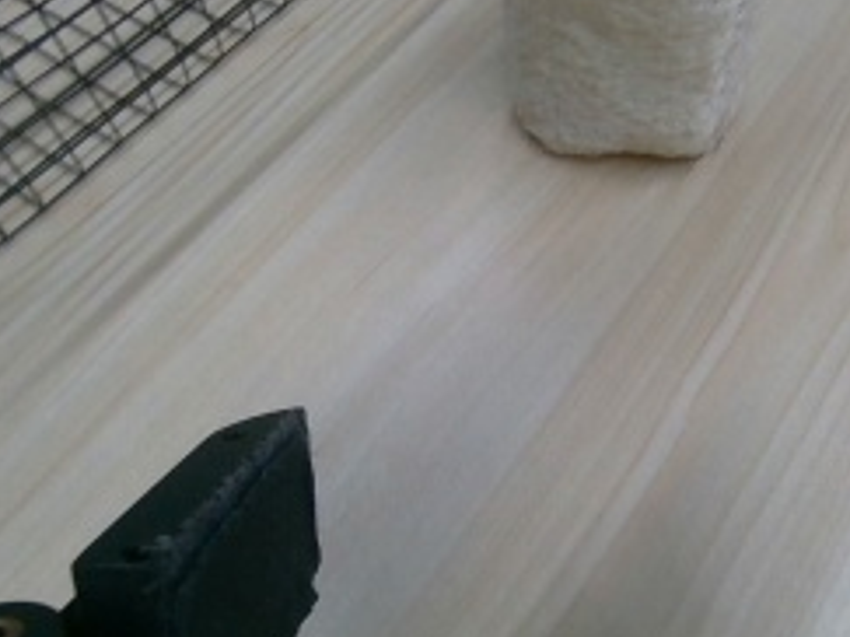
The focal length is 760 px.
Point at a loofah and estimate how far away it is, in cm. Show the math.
Position in the image: (627, 50)
Endpoints: (515, 71), (743, 71)
Apparent size = 743 - 515 = 228 px
Actual size ≈ 5.5 cm
Distance from the camera = focal length · actual size / apparent size = 760 · 5.5 / 228 = 18.3 cm
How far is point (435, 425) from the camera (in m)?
0.172
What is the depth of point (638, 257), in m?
0.191
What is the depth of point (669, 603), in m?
0.156
